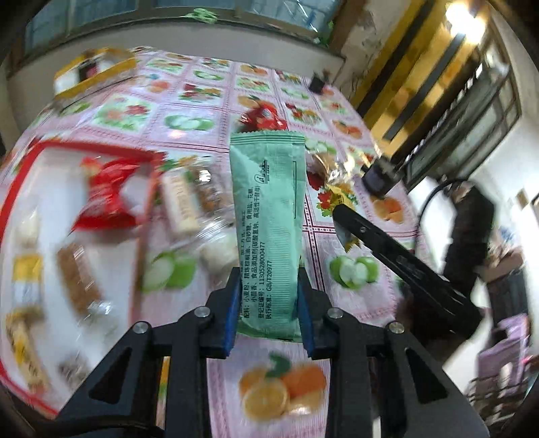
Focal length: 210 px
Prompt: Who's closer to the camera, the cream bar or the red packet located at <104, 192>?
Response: the red packet

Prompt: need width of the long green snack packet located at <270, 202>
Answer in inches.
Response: roughly 1.5 inches

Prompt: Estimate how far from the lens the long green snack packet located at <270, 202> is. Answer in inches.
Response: roughly 4.5 inches

